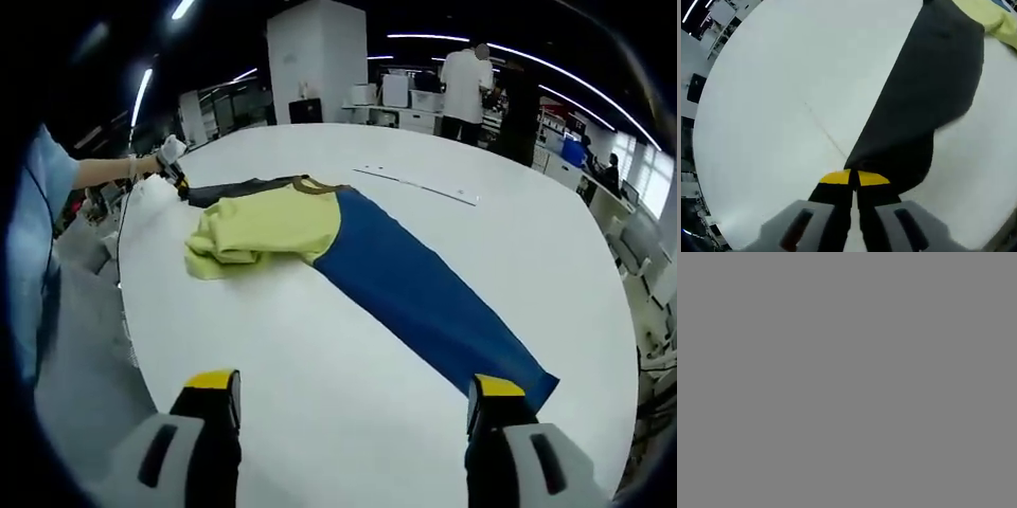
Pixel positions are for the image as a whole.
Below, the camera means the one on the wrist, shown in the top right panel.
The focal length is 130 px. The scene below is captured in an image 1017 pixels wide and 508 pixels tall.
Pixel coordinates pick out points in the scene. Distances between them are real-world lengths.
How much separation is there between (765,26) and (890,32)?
1.095ft

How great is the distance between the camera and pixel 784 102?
16.2cm

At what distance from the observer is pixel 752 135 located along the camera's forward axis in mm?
176

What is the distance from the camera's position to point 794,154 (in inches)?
5.86

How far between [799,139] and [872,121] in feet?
0.286

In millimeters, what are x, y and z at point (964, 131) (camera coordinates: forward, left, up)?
(101, -124, -9)

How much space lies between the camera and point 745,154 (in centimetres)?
17.9

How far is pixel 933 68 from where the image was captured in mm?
111

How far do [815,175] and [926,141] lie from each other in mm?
123

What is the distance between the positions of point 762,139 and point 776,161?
0.142 feet

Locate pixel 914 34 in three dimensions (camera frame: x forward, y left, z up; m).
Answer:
(0.122, -0.084, 0.114)

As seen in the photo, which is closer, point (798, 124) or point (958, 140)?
point (958, 140)

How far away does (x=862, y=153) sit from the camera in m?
0.127

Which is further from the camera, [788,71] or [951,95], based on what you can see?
[788,71]

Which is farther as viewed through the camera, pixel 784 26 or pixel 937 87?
pixel 784 26

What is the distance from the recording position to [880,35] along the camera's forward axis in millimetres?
136

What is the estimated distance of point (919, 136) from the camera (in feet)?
0.369
